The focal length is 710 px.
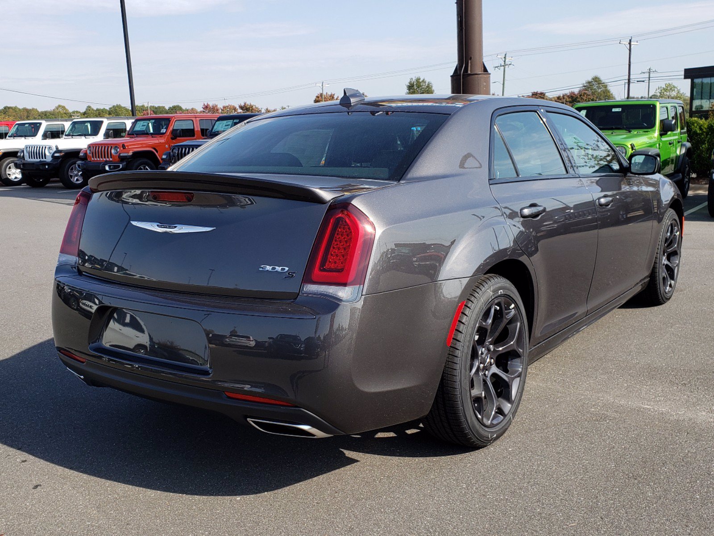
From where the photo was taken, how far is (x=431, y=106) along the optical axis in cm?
359

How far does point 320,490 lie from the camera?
2.89 meters

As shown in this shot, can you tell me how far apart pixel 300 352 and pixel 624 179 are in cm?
309

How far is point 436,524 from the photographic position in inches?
103

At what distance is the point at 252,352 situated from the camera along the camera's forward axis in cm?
258

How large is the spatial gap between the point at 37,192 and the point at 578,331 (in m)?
19.5

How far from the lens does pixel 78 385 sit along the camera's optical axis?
13.4ft

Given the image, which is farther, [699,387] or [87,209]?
[699,387]

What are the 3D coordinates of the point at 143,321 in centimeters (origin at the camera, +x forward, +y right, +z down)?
(281, -84, 21)

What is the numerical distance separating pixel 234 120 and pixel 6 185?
10816mm

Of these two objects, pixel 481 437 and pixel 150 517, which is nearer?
pixel 150 517

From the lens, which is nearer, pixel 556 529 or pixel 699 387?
pixel 556 529

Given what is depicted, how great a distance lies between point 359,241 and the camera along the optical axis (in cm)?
259

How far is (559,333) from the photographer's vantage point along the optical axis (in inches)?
154

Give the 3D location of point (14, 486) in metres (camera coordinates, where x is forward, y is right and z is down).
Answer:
(2.92, -1.40, 0.89)

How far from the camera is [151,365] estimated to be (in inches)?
110

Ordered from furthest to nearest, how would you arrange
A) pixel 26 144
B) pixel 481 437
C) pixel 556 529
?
pixel 26 144 > pixel 481 437 > pixel 556 529

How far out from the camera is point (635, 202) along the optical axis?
15.6 feet

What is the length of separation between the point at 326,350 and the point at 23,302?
455 centimetres

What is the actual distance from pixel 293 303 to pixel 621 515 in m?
1.45

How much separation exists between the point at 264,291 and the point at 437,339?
73cm

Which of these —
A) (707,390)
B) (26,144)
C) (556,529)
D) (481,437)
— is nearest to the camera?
(556,529)

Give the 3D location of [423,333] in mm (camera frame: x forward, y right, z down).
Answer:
(2793, 261, 256)
